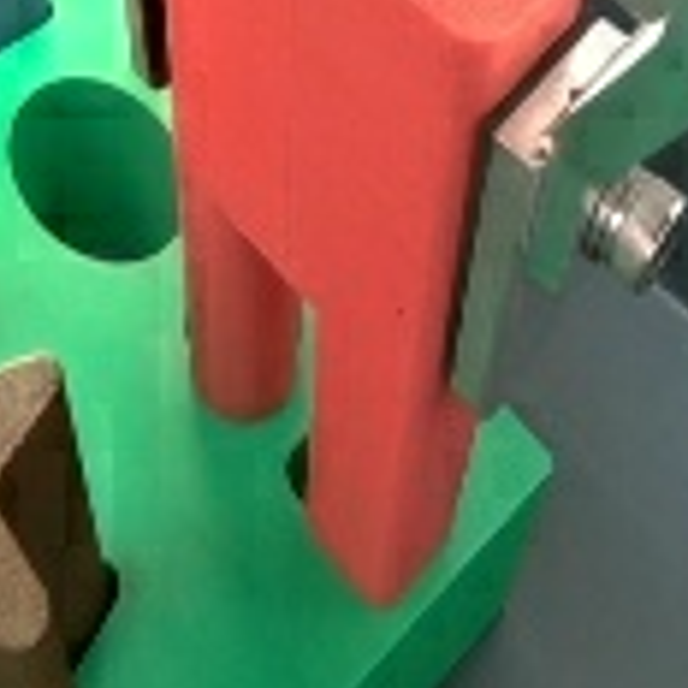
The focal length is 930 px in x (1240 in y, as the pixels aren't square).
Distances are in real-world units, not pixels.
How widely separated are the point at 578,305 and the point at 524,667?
9.0 cm

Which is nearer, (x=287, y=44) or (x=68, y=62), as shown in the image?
(x=287, y=44)

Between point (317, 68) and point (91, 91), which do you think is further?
point (91, 91)

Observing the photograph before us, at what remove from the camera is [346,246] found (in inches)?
5.28

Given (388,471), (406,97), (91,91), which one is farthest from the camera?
(91,91)

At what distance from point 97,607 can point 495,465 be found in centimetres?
8.3

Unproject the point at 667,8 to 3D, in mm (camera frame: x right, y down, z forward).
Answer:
(33, -26, 97)

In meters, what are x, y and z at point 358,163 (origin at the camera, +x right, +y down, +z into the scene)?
(0.002, -0.018, 0.124)

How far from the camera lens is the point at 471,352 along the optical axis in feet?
0.43

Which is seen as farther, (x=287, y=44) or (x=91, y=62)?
(x=91, y=62)

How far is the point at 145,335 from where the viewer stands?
0.666 ft

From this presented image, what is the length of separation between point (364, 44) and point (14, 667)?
0.07m

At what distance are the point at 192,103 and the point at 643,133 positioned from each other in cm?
7.6

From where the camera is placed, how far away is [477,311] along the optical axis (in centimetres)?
12.7

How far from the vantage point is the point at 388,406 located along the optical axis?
0.473 ft

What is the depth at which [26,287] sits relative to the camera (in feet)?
0.68

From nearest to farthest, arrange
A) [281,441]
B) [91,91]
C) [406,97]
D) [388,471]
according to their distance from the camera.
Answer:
[406,97], [388,471], [281,441], [91,91]

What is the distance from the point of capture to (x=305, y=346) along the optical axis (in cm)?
20.3

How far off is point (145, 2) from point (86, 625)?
0.08 m

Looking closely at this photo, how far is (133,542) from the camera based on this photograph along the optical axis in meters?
0.18

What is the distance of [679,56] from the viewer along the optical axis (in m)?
0.10

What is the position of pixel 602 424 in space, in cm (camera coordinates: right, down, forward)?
(7.1, 1.7, 26.1)

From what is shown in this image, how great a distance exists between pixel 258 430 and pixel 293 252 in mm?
55
